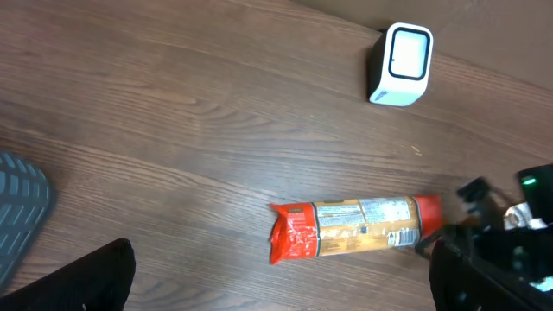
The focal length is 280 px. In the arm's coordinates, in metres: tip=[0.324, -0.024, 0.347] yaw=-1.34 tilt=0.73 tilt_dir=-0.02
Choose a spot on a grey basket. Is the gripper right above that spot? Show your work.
Grey basket: at (22, 203)
Going straight down, the gripper lands at: (227, 232)
Offset right in the picture ~ -0.240 m
Offset up in the picture ~ 0.032 m
Picture right, in the arm's axes = (cos(yaw), sin(yaw)) = (cos(-1.34), sin(-1.34)) = (0.229, -0.973)
Picture up, in the arm's axes = (-sin(yaw), cos(yaw)) = (0.973, 0.229)
Move = offset right * picture right + offset up * picture up = -0.240 * (0.229, -0.973) + 0.032 * (0.973, 0.229) = (-0.024, 0.241) m
Target = tip + move = (0.324, -0.024) + (-0.024, 0.241) = (0.300, 0.217) m
Distance to move = sqrt((-0.024)**2 + 0.241**2) = 0.242 m
Lined up (within 0.02 m)? 0.242 >= 0.02, so no
